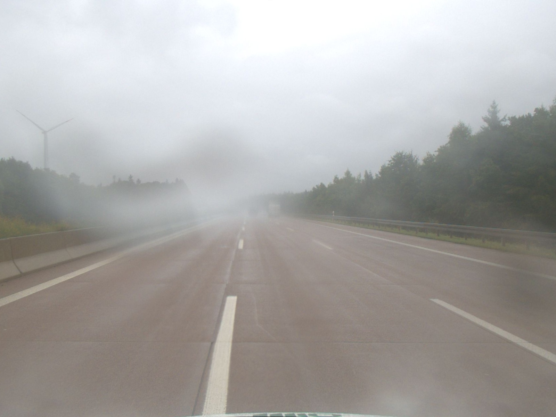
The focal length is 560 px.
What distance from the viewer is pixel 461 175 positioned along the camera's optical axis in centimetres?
6364

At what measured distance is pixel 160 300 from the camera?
922cm

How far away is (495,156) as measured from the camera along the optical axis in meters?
59.9

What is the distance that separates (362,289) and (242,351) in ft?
16.7

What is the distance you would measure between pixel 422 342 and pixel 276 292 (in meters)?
3.95

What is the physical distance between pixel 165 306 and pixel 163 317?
0.63m

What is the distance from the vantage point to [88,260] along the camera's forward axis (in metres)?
16.2

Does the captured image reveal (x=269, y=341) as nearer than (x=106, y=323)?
Yes

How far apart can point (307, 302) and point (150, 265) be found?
6735mm

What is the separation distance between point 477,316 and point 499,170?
52.3 metres

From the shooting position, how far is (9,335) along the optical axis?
6.61 meters

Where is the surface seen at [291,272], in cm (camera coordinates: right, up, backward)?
(31, -144, -1319)

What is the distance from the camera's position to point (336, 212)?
69299mm

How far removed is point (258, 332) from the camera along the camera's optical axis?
22.5ft

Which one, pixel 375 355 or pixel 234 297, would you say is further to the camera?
pixel 234 297

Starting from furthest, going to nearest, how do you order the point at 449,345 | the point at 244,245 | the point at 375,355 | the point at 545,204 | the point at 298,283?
the point at 545,204
the point at 244,245
the point at 298,283
the point at 449,345
the point at 375,355

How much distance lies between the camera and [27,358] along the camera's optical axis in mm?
5600

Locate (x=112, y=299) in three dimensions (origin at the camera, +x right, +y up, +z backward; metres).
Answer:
(-2.76, -1.44, -9.30)

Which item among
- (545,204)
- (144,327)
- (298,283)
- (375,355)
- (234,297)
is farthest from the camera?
(545,204)

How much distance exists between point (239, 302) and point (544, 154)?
4885 cm

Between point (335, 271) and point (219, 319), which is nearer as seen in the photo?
point (219, 319)

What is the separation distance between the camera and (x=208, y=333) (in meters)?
6.81

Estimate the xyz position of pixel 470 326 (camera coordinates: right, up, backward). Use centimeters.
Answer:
(250, -146, -735)
